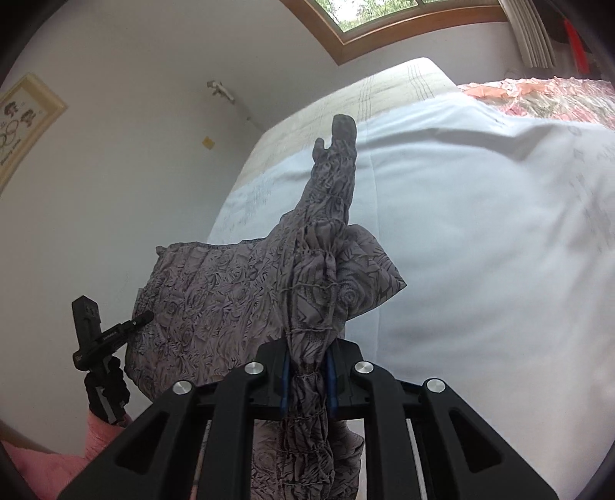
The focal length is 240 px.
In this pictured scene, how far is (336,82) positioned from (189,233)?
1.319m

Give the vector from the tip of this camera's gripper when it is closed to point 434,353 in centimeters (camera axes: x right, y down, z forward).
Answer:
(13.4, 6.1, 8.3)

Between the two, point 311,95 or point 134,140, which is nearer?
point 134,140

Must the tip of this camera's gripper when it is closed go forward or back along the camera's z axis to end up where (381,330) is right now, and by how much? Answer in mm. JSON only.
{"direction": "forward", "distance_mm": 132}

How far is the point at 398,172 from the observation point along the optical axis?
0.362 m

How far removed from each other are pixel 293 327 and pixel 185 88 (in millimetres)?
1870

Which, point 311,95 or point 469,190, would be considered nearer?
point 469,190

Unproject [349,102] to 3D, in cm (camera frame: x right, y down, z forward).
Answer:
(13.3, -51.1, 63.0)

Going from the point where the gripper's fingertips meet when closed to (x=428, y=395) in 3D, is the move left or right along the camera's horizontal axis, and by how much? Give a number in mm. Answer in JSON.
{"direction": "right", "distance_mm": 36}

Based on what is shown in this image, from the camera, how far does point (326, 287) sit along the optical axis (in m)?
0.102

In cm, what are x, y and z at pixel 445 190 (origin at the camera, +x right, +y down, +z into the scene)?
(19.9, -10.2, 29.0)

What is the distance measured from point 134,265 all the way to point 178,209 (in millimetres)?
420

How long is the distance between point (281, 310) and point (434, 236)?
0.256 m

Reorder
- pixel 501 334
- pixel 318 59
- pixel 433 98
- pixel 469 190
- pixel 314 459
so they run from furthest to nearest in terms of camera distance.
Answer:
pixel 318 59
pixel 433 98
pixel 469 190
pixel 501 334
pixel 314 459

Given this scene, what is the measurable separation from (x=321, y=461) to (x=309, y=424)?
28mm

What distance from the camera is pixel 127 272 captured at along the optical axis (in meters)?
0.946

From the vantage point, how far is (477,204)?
0.817 feet

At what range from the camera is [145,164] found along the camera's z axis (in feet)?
3.432

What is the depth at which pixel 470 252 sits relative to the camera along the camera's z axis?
23.6 centimetres

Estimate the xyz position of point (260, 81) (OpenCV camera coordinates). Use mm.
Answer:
(-329, -1238, 1263)

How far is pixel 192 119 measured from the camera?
125.5 centimetres

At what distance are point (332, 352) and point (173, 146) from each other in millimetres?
1570

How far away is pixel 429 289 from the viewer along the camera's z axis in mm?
250

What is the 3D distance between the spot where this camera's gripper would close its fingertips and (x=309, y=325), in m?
0.037

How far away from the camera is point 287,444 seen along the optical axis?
3.37 inches

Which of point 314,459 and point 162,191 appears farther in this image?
point 162,191

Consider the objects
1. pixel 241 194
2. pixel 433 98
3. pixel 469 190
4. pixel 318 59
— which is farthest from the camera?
pixel 318 59
